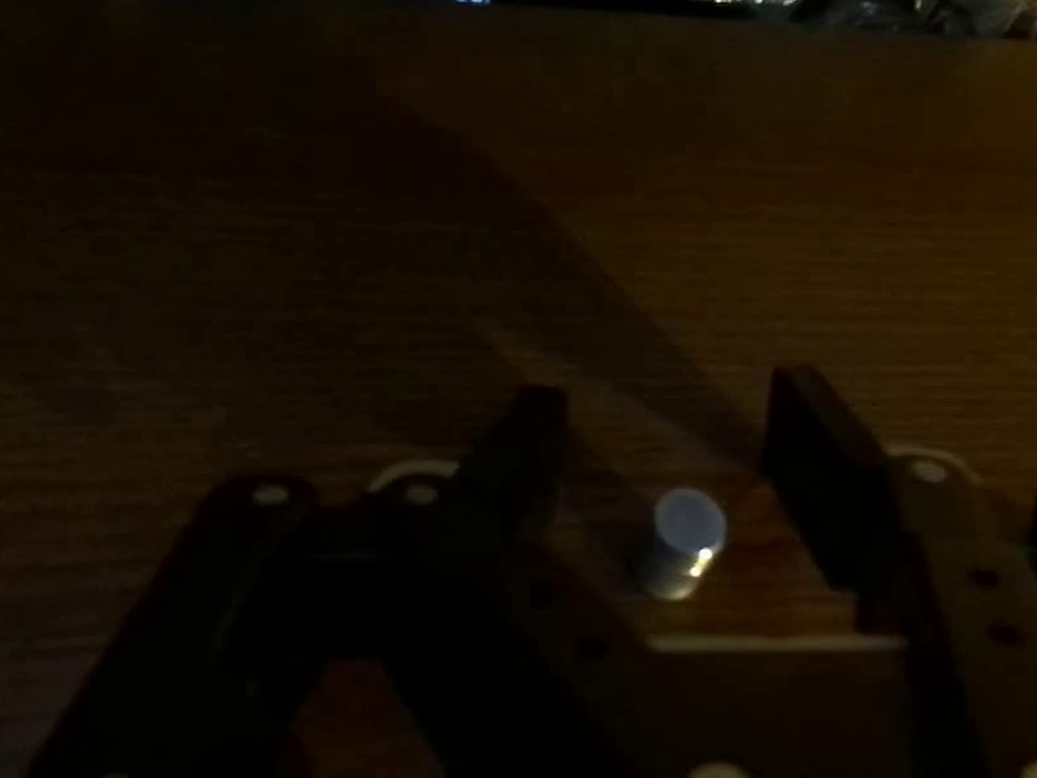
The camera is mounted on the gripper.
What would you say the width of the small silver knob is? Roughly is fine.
11 millimetres
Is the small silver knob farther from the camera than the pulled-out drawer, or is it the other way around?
The pulled-out drawer
